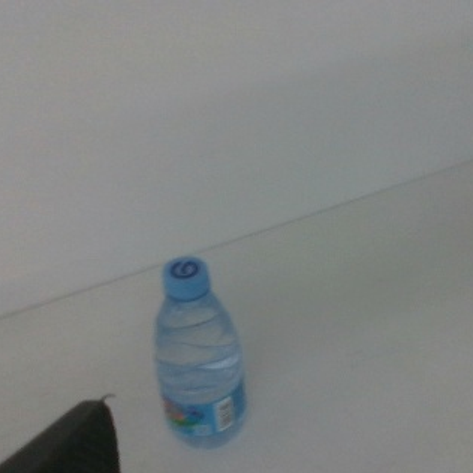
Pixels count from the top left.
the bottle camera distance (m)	0.466
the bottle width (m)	0.059
